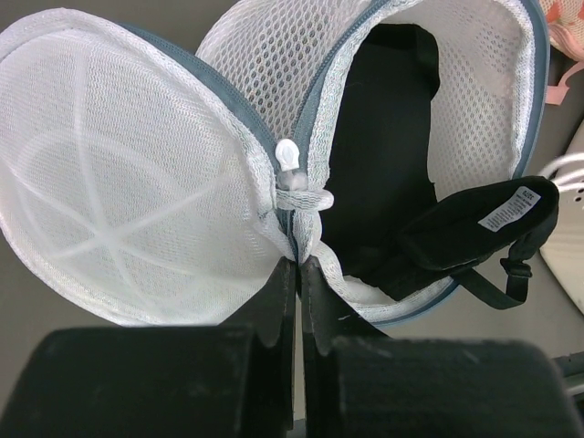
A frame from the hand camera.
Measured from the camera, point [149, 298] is 164 mm away.
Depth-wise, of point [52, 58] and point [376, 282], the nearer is point [52, 58].
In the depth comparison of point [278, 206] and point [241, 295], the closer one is point [278, 206].
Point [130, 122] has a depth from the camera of 129 mm.
